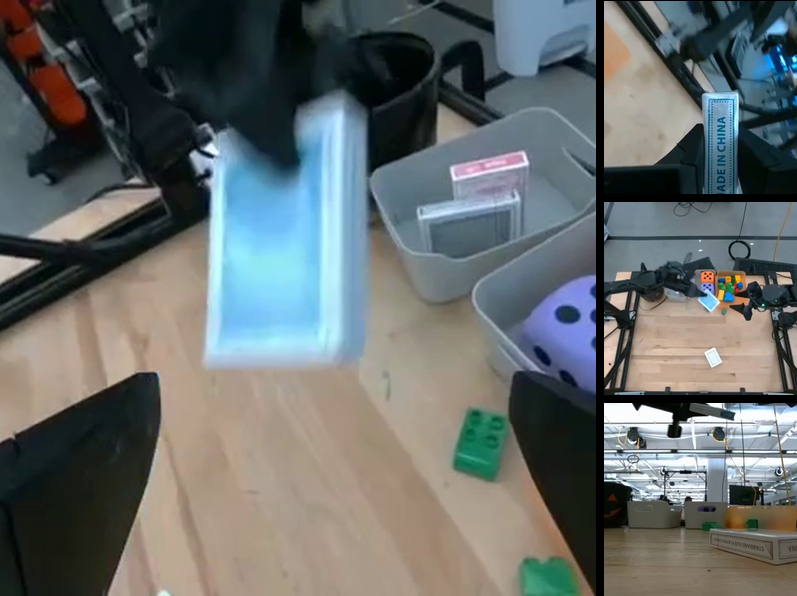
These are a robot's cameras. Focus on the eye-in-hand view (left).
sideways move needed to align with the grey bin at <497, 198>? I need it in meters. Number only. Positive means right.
0.184
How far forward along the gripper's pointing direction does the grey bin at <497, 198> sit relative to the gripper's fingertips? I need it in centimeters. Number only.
39.2
